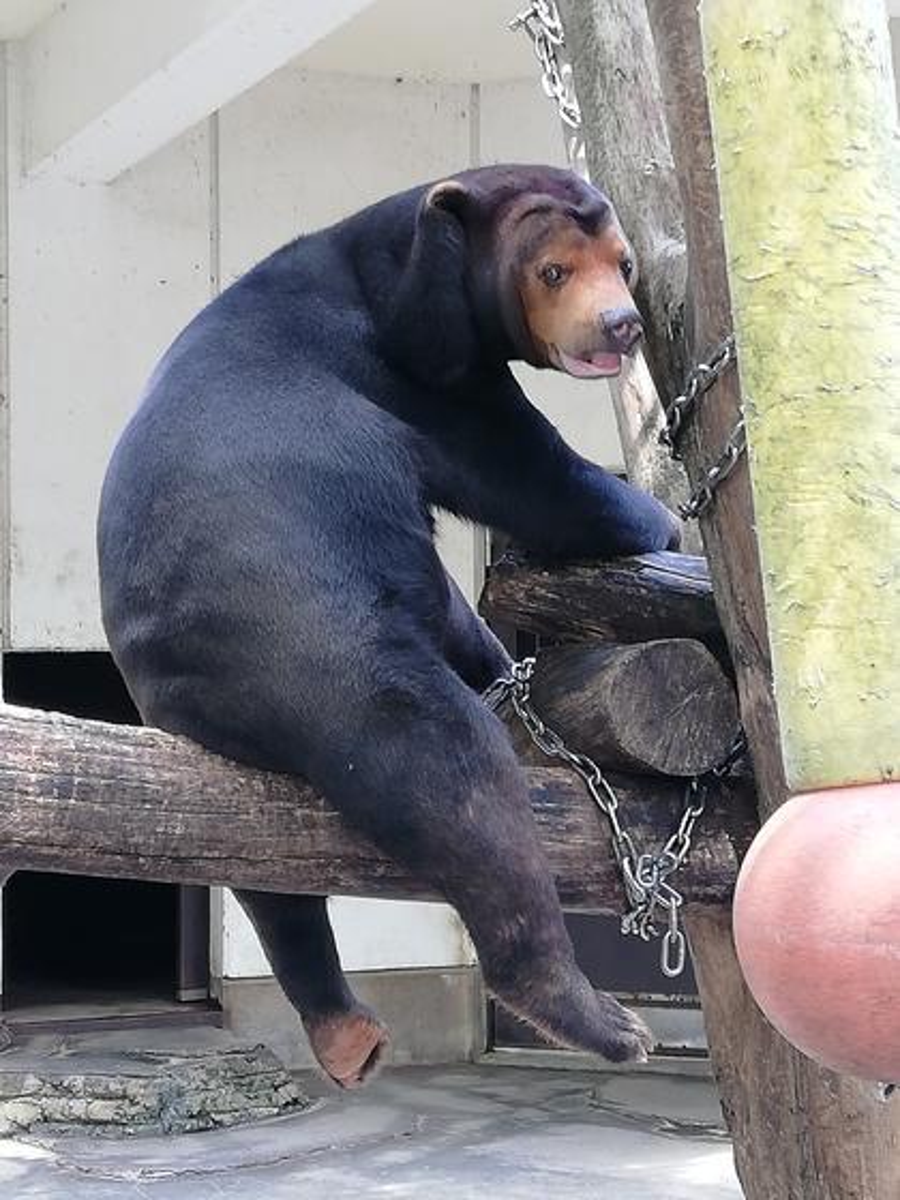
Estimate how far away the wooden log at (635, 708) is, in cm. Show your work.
Edges: (530, 702), (737, 702)
True span: about 32.1 cm
Span in pixels = 737 - 530 = 207 px
Focal length: about 3580 px
Depth = focal length * true span / span in pixels = 3580 * 32.1 / 207 = 555.2 cm
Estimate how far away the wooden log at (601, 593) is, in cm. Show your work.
Edges: (482, 593), (715, 601)
True span: about 38.0 cm
Span in pixels = sqrt((715 - 482)^2 + (601 - 593)^2) = 233 px
Depth = focal length * true span / span in pixels = 3580 * 38.0 / 233 = 583.9 cm
